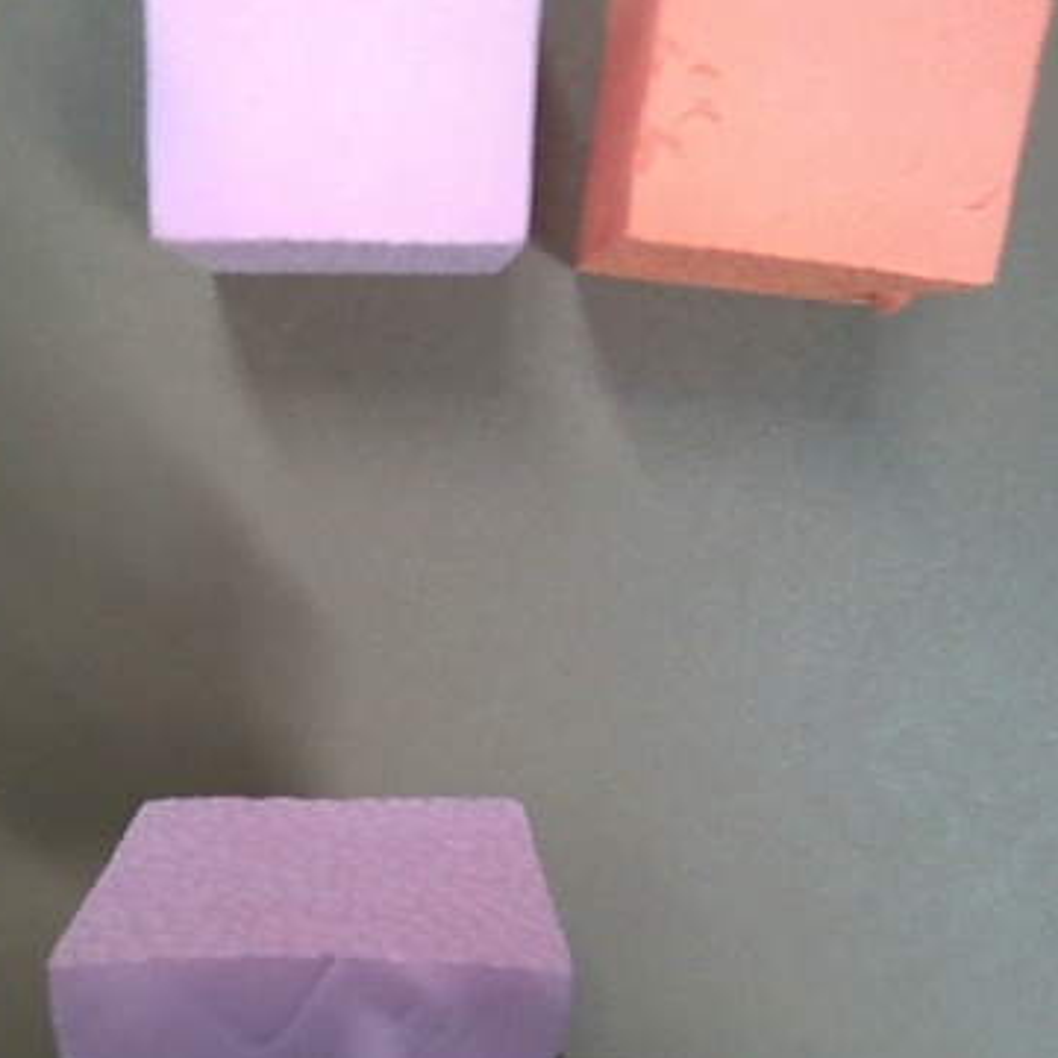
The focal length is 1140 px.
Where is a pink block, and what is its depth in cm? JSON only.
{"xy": [342, 113], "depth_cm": 17.4}
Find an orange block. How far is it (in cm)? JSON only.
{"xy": [818, 119], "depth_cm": 17.4}
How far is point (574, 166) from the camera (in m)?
0.23
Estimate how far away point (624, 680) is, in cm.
25.7
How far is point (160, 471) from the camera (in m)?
0.25
